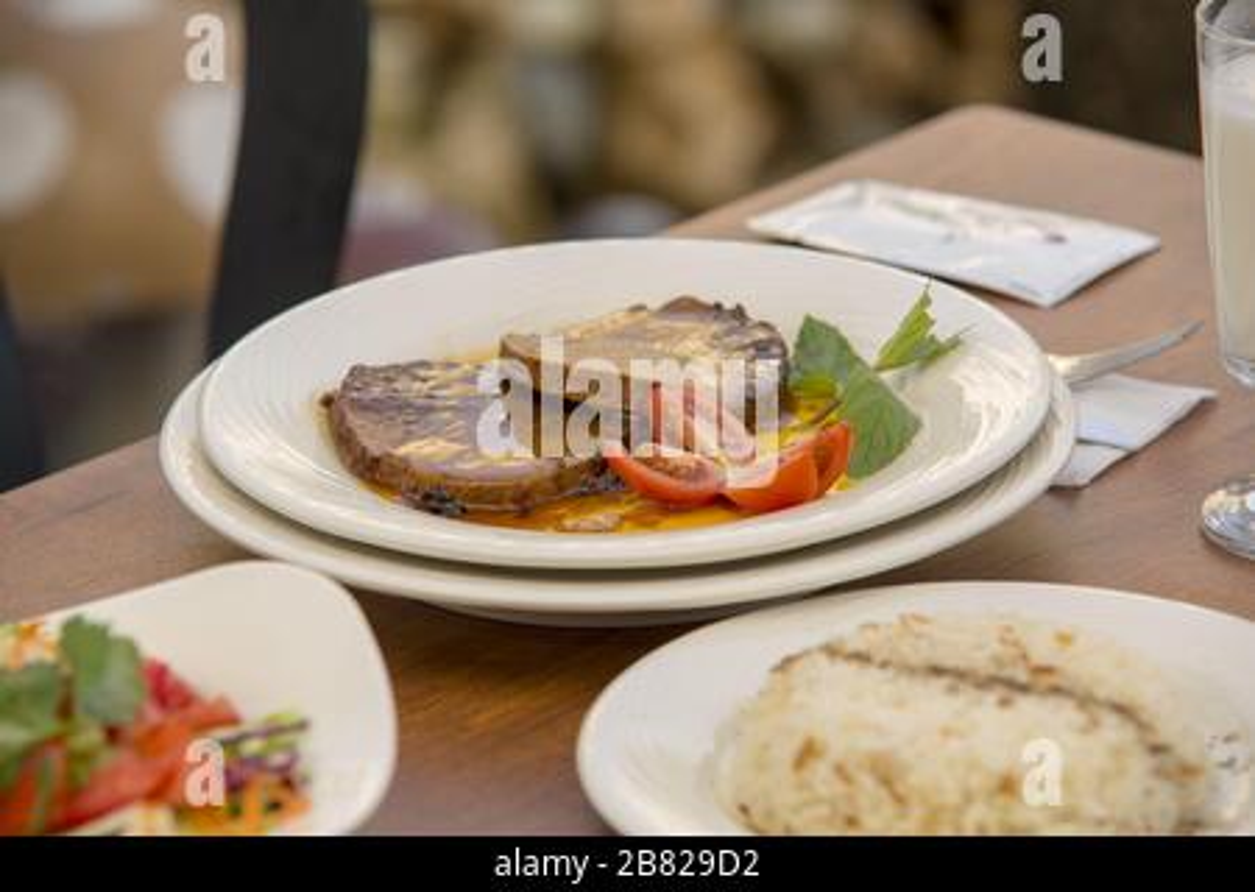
Question: How wide is the herb garnish at (865, 383), so I know how far to open the claw in cm?
Answer: Just about 4.9 centimeters.

Question: What's the z-distance of the white dinner plate at (606, 586) from the camera in cm?
Answer: Estimated at 96.2 centimeters.

Question: What's the biggest dimension of the grilled steak slice at (659, 344) in cm?
Answer: About 8.7 centimeters.

Question: Compute the norm of the vector from the herb garnish at (865, 383) to the grilled steak slice at (659, 344). Answer in cm.
Answer: Looks like 7.3 centimeters.

Question: What's the range from the camera to the grilled steak slice at (659, 344) in cm?
Answer: Looks like 107.9 centimeters.

Question: From the white paper napkin at (960, 238), how far is the stacked white plate at (640, 575) in cm?
Answer: Close to 33.7 centimeters.

